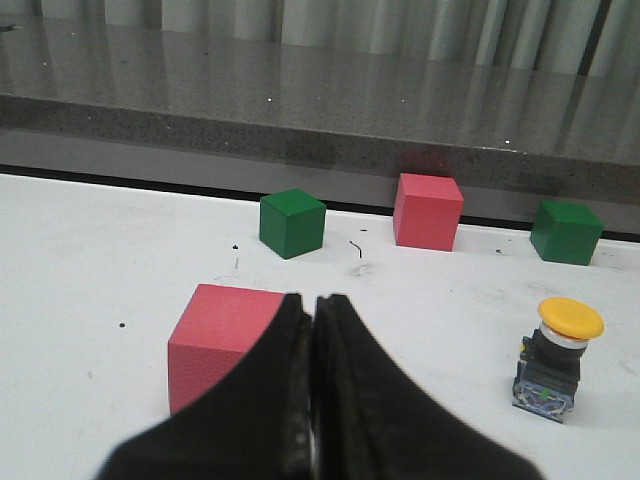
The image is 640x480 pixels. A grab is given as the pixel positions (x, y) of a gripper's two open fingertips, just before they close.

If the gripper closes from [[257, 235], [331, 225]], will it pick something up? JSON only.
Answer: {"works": true}

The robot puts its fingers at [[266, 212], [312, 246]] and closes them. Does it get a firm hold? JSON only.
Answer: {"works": true}

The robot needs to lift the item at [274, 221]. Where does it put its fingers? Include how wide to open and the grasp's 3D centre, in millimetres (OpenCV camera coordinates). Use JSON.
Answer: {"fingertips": [[251, 219], [332, 234]], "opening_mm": 84, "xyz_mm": [-30, 9, 494]}

